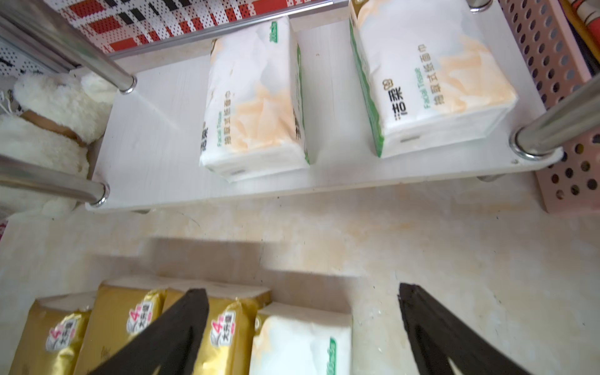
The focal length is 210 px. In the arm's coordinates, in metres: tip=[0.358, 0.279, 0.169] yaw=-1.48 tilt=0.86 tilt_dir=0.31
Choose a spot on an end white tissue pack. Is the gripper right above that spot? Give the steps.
End white tissue pack: pixel (303, 339)
Spot straight below the gripper: (335, 286)
Error right in the picture ≈ -0.026 m
Error up in the picture ≈ -0.038 m
Picture right, in the arm's axes = (cos(yaw), sin(yaw)) = (cos(-1.48), sin(-1.48)) = (0.091, -0.996)
Picture up, in the arm's axes = (-sin(yaw), cos(yaw)) = (0.996, 0.091)
Move = error right × picture right + error up × picture up = -0.026 × (0.091, -0.996) + (-0.038) × (0.996, 0.091) = (-0.040, 0.022) m
New position = tip + move = (0.358, 0.279) + (-0.040, 0.022) = (0.318, 0.301) m
Length of the move = √((-0.040)² + 0.022²) = 0.046 m
Lined up (within 0.02 m)? 0.046 ≥ 0.02, so no
